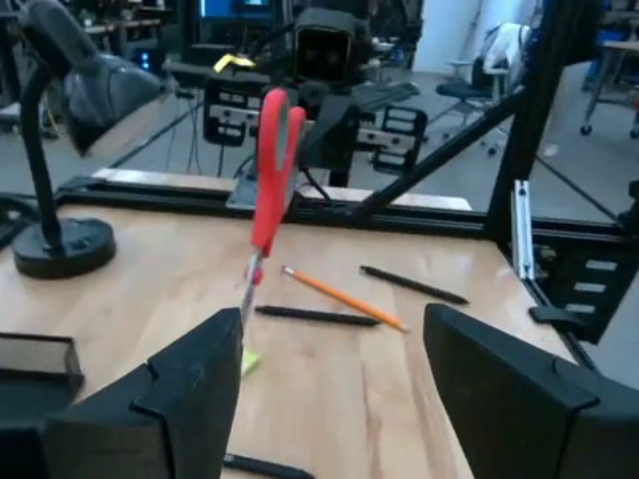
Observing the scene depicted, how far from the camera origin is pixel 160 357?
75 millimetres

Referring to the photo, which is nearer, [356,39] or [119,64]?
[356,39]

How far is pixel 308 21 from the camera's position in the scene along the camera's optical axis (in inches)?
13.26

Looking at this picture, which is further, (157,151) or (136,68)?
(157,151)

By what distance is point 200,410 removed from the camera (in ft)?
0.235

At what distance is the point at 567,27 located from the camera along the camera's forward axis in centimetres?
56.9

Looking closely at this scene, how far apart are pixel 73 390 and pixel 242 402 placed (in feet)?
0.500

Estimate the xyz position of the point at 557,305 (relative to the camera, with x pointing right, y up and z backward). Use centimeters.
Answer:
(40.1, -11.2, -75.2)

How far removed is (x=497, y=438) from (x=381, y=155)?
1.015 feet

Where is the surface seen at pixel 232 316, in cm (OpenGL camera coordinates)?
(-2.0, -1.8, -9.8)

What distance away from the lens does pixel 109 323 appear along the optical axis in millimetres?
460

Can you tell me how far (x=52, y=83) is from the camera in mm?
464

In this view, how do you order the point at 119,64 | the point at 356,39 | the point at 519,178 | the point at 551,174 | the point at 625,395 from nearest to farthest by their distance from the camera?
1. the point at 625,395
2. the point at 356,39
3. the point at 119,64
4. the point at 519,178
5. the point at 551,174

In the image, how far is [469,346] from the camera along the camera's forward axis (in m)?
0.084

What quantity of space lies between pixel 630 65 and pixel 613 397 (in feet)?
20.841

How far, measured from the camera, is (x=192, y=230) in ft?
2.176

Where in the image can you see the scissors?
(270, 152)

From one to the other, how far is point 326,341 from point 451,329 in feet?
1.282
